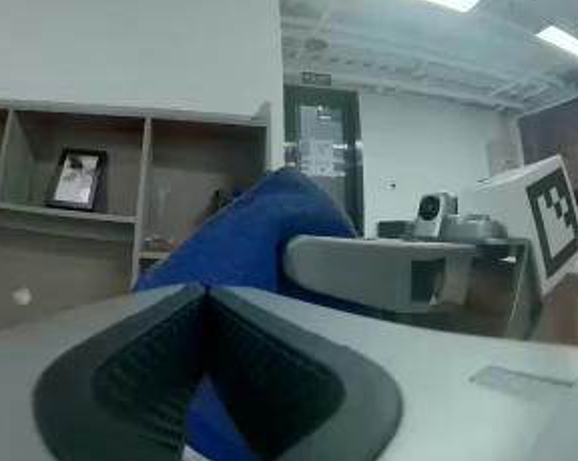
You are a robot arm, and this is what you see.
Checking the surface at (464, 273) against the surface at (31, 67), the one with less depth is the surface at (464, 273).
Of the two, the surface at (446, 25) and the surface at (49, 201), the farther is the surface at (446, 25).
The range from the camera to the surface at (23, 275) is 22.6in.
The depth at the surface at (348, 41) is 108.3in.
